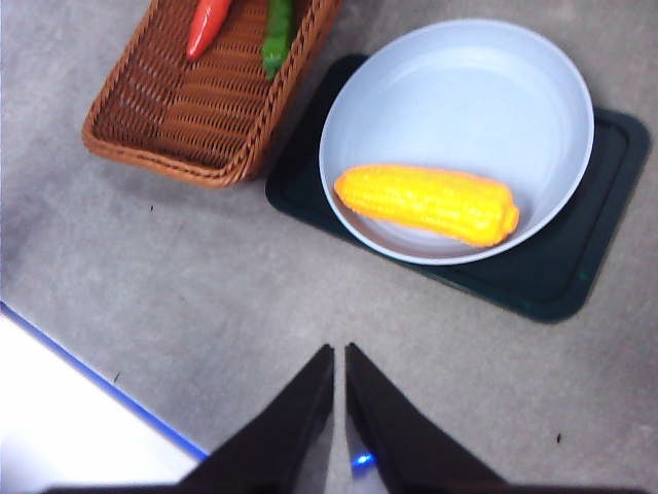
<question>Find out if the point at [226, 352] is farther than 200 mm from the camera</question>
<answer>yes</answer>
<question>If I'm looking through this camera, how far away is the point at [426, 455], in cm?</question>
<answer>7.1 cm</answer>
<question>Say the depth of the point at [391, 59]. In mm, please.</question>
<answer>390 mm</answer>
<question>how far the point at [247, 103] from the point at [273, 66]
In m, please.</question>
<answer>0.056 m</answer>
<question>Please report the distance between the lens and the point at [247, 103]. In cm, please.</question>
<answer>44.4 cm</answer>
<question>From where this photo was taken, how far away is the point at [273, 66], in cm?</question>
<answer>40.2 cm</answer>
